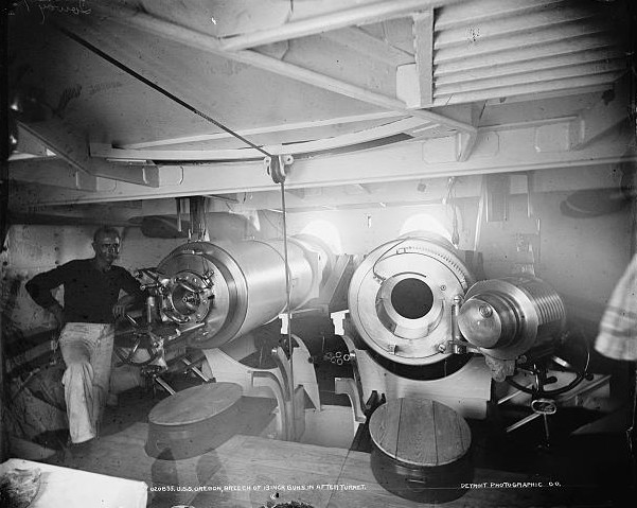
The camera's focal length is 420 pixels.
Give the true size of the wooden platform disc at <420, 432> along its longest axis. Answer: 2.4 ft.
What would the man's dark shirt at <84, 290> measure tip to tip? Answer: 3.3 ft.
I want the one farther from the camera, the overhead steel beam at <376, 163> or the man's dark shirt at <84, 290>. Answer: The man's dark shirt.
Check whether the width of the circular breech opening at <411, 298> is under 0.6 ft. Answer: No.
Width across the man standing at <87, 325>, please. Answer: 2.4 ft.
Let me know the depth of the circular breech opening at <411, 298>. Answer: 12.1 ft.
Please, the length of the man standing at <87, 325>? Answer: 6.0 ft.
